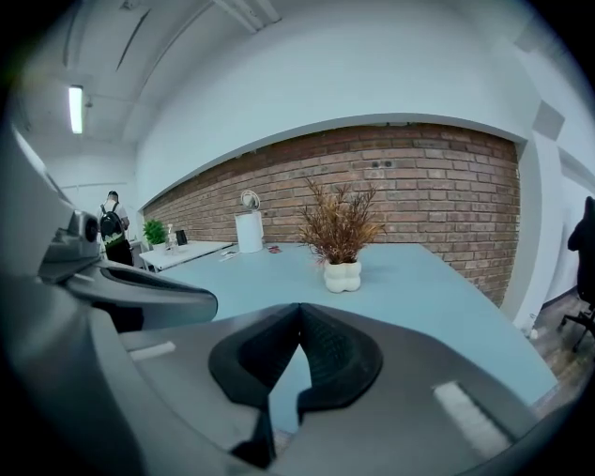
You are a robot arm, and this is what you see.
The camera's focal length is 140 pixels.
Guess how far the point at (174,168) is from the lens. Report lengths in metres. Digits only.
1.165
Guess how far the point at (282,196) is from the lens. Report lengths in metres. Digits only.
0.890
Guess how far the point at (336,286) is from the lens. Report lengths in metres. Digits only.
0.331
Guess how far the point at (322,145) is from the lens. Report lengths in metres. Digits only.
0.725
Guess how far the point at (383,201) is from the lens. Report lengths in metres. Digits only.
0.668
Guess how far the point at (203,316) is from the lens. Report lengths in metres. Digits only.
0.097
